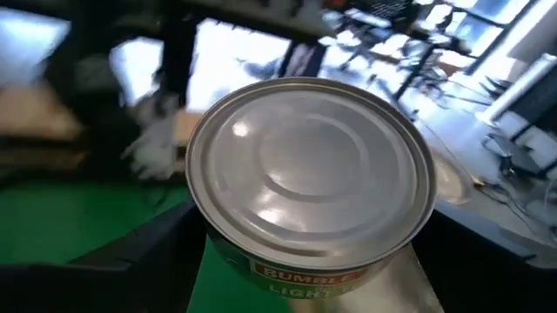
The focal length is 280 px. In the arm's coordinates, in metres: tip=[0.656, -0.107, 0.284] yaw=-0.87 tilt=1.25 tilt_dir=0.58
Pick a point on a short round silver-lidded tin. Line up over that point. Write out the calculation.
Short round silver-lidded tin: at (309, 187)
Where the gripper would land: (311, 204)
Error right in the picture ≈ -0.009 m
Error up in the picture ≈ -0.011 m (as if seen from straight overhead; perspective puts the point's pixel above the landing spot)
Picture right, in the arm's axes = (cos(yaw), sin(yaw)) = (cos(-0.87), sin(-0.87)) = (0.645, -0.764)
Picture up, in the arm's axes = (-sin(yaw), cos(yaw)) = (0.764, 0.645)
Move = error right · picture right + error up · picture up = -0.009 · (0.645, -0.764) + (-0.011) · (0.764, 0.645) = (-0.014, 0.000) m
New position = tip + move = (0.656, -0.107) + (-0.014, 0.000) = (0.642, -0.107) m
Length of the move = √((-0.014)² + 0.000²) = 0.014 m
Lined up before moving (within 0.02 m)? 0.014 < 0.02, so yes
